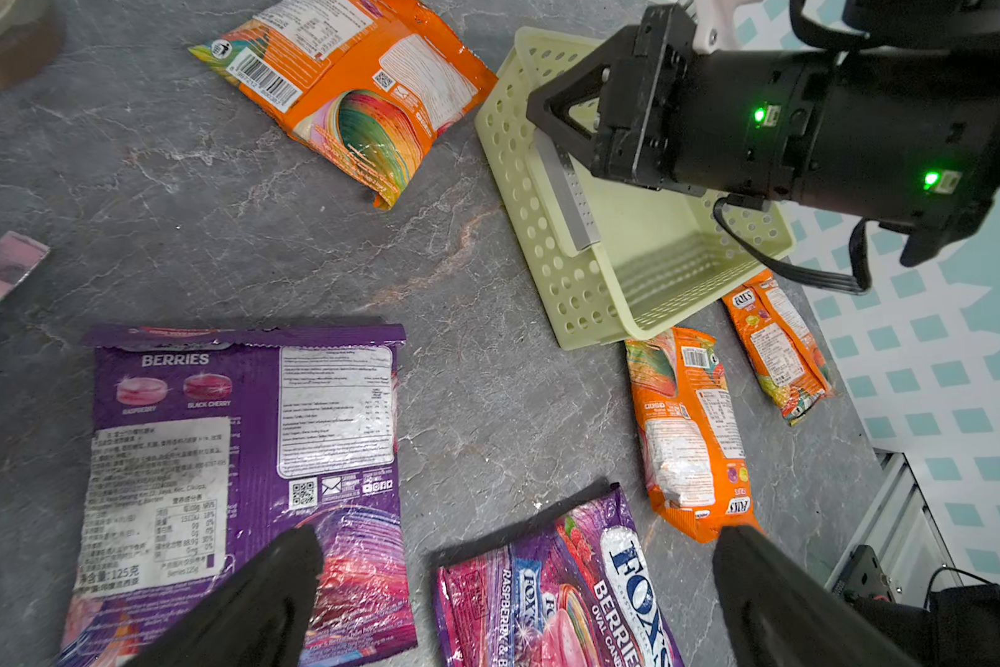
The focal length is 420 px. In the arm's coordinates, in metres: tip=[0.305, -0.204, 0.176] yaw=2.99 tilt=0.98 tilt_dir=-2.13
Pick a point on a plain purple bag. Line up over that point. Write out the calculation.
Plain purple bag: at (243, 453)
Where the gripper would land: (366, 528)
Error right in the picture ≈ -0.059 m
Error up in the picture ≈ 0.030 m
Picture right, in the arm's axes = (cos(yaw), sin(yaw)) = (cos(2.99), sin(2.99)) = (-0.989, 0.151)
Picture up, in the arm's axes = (-sin(yaw), cos(yaw)) = (-0.151, -0.989)
Move = error right * picture right + error up * picture up = -0.059 * (-0.989, 0.151) + 0.030 * (-0.151, -0.989) = (0.054, -0.039) m
Target = tip + move = (0.305, -0.204) + (0.054, -0.039) = (0.359, -0.243) m
Length of the move = sqrt(0.054^2 + (-0.039)^2) = 0.067 m
Lined up already (within 0.02 m)? 0.067 >= 0.02, so no
